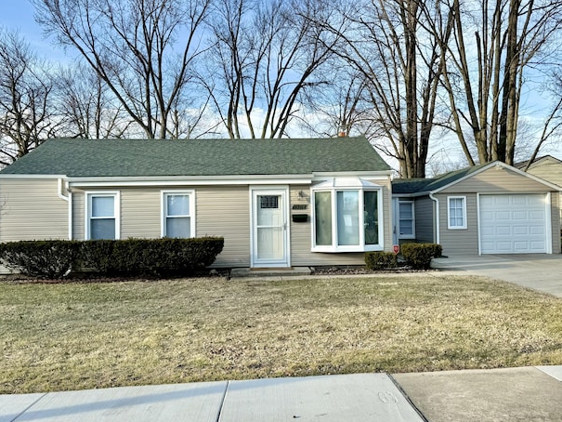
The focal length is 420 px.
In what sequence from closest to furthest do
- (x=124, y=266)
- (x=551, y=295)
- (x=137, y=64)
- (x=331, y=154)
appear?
(x=551, y=295) < (x=124, y=266) < (x=331, y=154) < (x=137, y=64)

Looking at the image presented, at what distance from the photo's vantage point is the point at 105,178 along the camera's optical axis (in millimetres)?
11409

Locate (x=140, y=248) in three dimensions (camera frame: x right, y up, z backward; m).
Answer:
(-3.50, -0.94, -10.39)

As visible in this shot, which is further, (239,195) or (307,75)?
(307,75)

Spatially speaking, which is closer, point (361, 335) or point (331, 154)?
point (361, 335)

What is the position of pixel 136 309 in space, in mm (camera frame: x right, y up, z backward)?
(-2462, -1681, -7070)

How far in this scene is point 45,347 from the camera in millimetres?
4991

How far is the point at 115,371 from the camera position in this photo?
419 cm

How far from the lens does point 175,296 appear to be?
8351 mm

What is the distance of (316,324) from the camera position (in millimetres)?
5801

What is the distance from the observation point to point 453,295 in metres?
7.87

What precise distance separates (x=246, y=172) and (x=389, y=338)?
7666mm

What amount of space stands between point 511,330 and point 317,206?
7058mm

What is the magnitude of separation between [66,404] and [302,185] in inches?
362

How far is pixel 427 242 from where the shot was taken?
15.9 m

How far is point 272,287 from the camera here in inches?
356

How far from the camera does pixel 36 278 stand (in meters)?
10.9

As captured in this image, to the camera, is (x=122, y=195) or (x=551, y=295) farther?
(x=122, y=195)

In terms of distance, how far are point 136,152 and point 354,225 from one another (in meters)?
7.28

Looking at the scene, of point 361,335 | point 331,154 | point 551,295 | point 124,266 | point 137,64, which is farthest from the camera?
point 137,64

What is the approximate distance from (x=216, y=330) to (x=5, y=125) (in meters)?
23.7

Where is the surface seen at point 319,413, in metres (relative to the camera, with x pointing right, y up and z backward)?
(0.29, -1.56, -3.23)

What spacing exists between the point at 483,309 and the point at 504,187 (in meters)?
9.98
